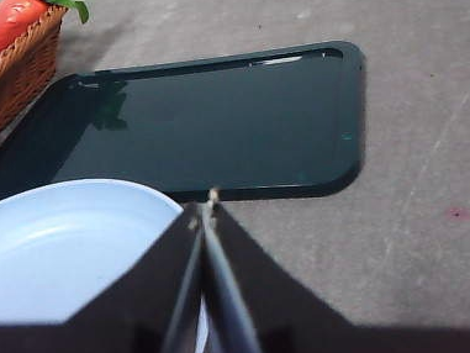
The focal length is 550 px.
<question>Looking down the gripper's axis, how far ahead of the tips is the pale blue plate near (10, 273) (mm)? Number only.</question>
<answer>149</answer>
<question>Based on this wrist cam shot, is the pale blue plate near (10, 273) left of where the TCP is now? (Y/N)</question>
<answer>Y</answer>
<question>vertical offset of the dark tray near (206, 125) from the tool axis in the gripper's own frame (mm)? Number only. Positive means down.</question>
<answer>76</answer>
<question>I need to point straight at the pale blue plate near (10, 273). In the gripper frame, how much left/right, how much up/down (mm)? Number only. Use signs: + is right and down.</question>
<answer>(-107, 123)</answer>
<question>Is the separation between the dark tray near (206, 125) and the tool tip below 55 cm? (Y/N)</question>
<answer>Y</answer>
